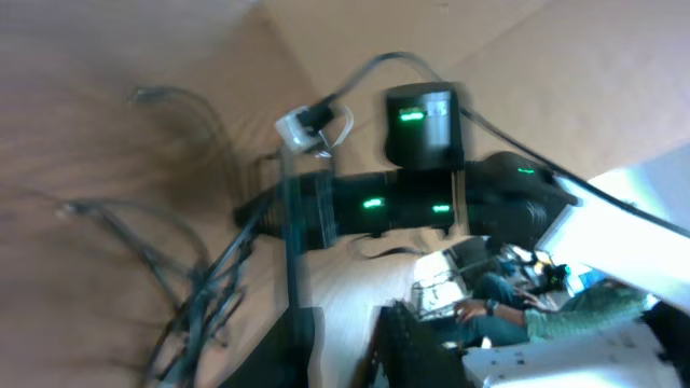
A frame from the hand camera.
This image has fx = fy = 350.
- nearest to cam (the spot at (279, 106)|the spot at (45, 61)): the spot at (45, 61)
- the spot at (421, 372) depth: 6 cm
- distance from camera to the spot at (457, 64): 80 cm
- the spot at (362, 251) z-depth: 71 cm
- distance between the spot at (45, 61) and the spot at (457, 64): 74 cm
- camera depth of the spot at (252, 346): 40 cm
- viewer distance to the spot at (135, 134): 40 cm
